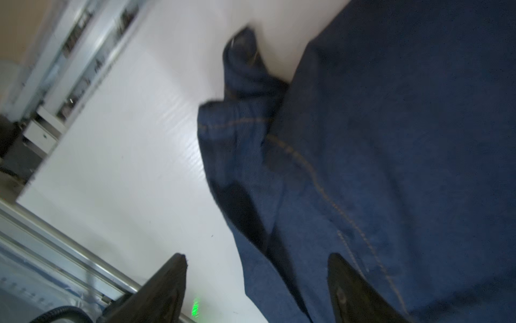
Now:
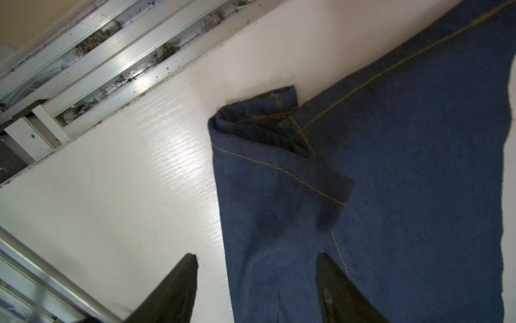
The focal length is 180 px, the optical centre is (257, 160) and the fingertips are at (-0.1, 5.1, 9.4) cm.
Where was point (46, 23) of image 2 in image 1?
[30, 30]
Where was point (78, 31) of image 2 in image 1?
[60, 32]
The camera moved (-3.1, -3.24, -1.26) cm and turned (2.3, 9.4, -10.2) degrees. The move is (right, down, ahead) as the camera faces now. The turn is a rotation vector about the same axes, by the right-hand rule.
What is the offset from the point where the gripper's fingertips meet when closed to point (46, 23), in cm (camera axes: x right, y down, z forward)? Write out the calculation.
Match in image 1: (30, 30)
Lens distortion: small
Without the rotation = (30, 30) rotated by (-2.3, -9.4, 10.2) degrees = (-19, -39)
Disparity in x = -19 - 46 = -65 px
Pixels from centre = -19 - 257 = -276 px
Depth = (focal length × move right - pixels from centre × move ahead) / disparity = (180 × (-3.1) - (-276) × (-1.26)) / (-65) = (-558 - 347.76) / (-65) = -905.76 / (-65) = 13.9 cm
Right of the camera ≈ -16.3 cm
Down from the camera ≈ -9.9 cm
Offset = (right, down, depth) - fingertips = (-16.3, -9.9, 13.9) - (-0.1, 5.1, 9.4) = (-16.2, -15.0, 4.5) cm
Between the fingers? no
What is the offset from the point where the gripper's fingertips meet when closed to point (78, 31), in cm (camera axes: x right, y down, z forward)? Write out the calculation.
Match in image 1: (60, 32)
Lens distortion: small
Without the rotation = (60, 32) rotated by (-2.3, -9.4, 10.2) degrees = (23, -24)
Disparity in x = 23 - 78 = -55 px
Pixels from centre = 23 - 257 = -234 px
Depth = (focal length × move right - pixels from centre × move ahead) / disparity = (180 × (-3.1) - (-234) × (-1.26)) / (-55) = (-558 - 294.84) / (-55) = -852.84 / (-55) = 15.5 cm
Right of the camera ≈ -15.4 cm
Down from the camera ≈ -10.4 cm
Offset = (right, down, depth) - fingertips = (-15.4, -10.4, 15.5) - (-0.1, 5.1, 9.4) = (-15.3, -15.5, 6.1) cm
Between the fingers? no
